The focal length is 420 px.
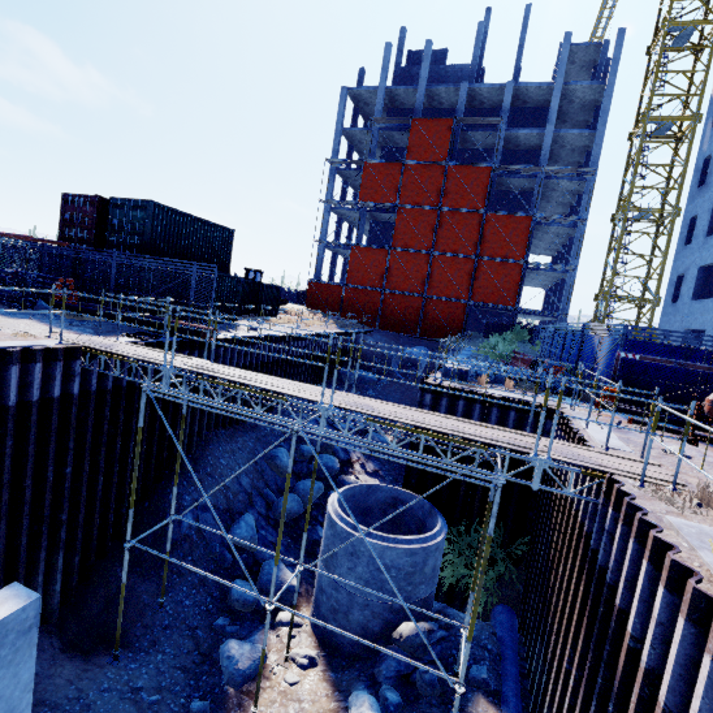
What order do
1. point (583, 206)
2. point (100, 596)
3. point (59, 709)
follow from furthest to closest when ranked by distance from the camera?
point (583, 206) > point (100, 596) > point (59, 709)

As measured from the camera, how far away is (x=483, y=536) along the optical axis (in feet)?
29.7

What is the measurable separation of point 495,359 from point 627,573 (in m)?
20.9

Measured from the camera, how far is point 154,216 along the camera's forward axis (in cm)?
1801

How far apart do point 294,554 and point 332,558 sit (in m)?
4.70

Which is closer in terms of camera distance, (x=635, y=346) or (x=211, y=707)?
(x=211, y=707)

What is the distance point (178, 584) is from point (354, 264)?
3261 centimetres

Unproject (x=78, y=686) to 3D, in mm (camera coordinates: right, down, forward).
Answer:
(-6538, 7716, 9831)

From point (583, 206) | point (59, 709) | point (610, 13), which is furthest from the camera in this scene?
point (610, 13)

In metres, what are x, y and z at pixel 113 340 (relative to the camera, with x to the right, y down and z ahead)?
(-6.97, -0.49, 11.70)

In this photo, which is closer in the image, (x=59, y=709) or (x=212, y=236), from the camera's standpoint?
(x=59, y=709)

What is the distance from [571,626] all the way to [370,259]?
35514mm

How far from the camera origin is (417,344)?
3605 cm

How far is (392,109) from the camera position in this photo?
44.2 meters

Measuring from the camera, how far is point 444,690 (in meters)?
9.21

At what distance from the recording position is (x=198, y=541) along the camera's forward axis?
13.8m

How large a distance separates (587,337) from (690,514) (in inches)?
472

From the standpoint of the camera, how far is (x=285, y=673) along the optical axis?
10570mm

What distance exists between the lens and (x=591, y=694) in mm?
6208

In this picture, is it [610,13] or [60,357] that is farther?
[610,13]

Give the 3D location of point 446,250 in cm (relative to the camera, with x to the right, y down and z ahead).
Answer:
(816, -975, 3786)

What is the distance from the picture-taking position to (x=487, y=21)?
145 ft

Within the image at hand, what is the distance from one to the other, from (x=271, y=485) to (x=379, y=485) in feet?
18.8
